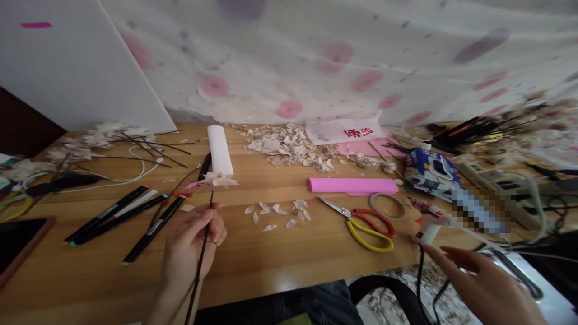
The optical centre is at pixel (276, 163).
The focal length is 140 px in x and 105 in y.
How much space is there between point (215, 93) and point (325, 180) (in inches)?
17.86

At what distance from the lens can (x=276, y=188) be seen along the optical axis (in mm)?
370

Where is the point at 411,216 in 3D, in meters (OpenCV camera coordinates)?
(0.343, 0.179, 0.361)

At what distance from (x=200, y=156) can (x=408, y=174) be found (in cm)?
62.6

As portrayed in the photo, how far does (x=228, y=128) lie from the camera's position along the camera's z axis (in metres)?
0.515

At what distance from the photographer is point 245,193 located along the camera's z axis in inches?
13.80

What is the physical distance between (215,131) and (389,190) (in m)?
0.575

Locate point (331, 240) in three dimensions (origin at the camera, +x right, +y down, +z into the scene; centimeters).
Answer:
(11.9, 22.1, 30.7)

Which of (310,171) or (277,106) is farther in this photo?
(277,106)

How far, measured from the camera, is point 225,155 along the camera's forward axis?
40.7 centimetres

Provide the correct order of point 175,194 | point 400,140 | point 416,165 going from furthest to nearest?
point 400,140
point 416,165
point 175,194

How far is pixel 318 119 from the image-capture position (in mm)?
581

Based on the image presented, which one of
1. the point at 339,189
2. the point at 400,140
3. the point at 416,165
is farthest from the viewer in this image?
the point at 400,140

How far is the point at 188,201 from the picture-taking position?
0.321 metres

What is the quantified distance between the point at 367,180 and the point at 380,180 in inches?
1.62

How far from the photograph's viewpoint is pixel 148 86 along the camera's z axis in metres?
0.339

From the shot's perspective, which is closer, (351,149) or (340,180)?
(340,180)

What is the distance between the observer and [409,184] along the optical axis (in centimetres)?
43.0

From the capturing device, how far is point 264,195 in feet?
1.158

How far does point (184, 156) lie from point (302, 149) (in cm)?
35.2

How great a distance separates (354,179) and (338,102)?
0.370 meters

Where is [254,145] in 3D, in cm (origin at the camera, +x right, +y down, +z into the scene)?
(-6.9, -7.4, 46.1)
